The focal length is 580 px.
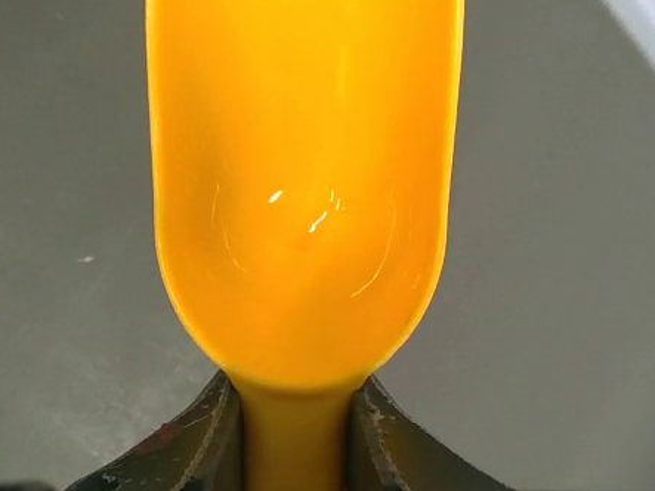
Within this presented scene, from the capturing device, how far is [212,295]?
113mm

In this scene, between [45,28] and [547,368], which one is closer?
[45,28]

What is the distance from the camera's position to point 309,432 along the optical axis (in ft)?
0.364

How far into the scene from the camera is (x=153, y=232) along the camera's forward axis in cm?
28.8

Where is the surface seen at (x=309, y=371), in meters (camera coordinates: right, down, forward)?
(-0.003, 0.024, 0.109)

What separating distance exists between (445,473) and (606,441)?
41.6 cm

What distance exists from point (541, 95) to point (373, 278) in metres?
0.309

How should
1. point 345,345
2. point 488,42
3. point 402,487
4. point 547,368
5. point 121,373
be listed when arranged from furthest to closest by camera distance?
point 547,368 → point 488,42 → point 121,373 → point 345,345 → point 402,487

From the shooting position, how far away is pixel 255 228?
4.43 inches

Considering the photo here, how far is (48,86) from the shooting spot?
26.6cm

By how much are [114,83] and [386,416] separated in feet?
0.770

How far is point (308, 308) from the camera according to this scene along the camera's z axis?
0.112 m

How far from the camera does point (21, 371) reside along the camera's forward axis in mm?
269

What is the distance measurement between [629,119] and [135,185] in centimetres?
33.2

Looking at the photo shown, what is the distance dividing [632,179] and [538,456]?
20.6 centimetres

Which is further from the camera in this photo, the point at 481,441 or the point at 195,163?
the point at 481,441

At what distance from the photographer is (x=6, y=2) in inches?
10.16

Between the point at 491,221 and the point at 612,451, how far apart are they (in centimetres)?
21.4

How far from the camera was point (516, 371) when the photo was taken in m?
0.387

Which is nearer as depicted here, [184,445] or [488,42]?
[184,445]

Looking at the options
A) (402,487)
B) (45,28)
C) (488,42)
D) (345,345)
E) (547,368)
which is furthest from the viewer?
(547,368)

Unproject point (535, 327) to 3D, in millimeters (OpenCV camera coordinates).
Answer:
(141, 56, 390)

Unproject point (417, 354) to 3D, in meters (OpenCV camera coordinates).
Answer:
(0.056, 0.067, 0.355)
